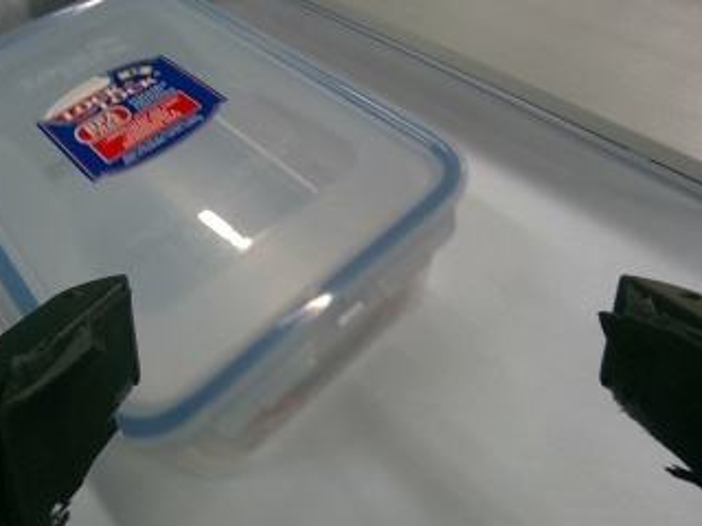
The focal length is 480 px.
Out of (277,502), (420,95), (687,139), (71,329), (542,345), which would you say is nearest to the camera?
(71,329)

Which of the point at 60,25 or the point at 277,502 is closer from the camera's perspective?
the point at 277,502

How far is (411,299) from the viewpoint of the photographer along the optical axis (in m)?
0.20

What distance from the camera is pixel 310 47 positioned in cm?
29.6

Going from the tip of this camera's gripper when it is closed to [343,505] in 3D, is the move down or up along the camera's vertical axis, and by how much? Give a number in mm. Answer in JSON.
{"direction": "down", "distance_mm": 72}

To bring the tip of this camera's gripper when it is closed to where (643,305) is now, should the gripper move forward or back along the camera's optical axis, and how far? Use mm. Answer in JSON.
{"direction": "back", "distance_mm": 32}

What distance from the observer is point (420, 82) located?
0.27m

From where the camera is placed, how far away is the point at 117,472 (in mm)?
159

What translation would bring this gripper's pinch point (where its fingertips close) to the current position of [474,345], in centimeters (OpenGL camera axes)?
(4.4, -2.5, -7.2)

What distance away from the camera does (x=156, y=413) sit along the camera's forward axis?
0.395ft

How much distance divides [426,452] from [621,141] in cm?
17.2

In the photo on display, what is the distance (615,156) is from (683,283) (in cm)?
7.1

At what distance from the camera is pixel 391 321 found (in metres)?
0.19

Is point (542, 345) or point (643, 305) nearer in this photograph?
point (643, 305)

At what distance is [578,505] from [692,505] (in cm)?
3.4

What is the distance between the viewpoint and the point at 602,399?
0.17m

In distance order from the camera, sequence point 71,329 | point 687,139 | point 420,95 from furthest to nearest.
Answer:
point 420,95 → point 687,139 → point 71,329

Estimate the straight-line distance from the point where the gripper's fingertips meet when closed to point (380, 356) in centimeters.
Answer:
7.6

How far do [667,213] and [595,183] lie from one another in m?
0.03

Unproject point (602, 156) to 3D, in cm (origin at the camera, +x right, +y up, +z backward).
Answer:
(12.2, 5.2, -23.7)

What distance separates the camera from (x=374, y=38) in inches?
11.74

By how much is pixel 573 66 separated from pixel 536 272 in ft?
0.41

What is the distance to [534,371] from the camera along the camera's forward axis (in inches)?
7.02

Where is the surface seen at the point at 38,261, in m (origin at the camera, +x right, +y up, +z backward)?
(-0.095, 0.000, -0.140)

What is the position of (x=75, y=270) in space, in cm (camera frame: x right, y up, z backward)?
(-8.3, -0.2, -13.8)

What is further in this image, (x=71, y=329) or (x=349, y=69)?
(x=349, y=69)

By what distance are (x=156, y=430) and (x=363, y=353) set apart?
0.08 m
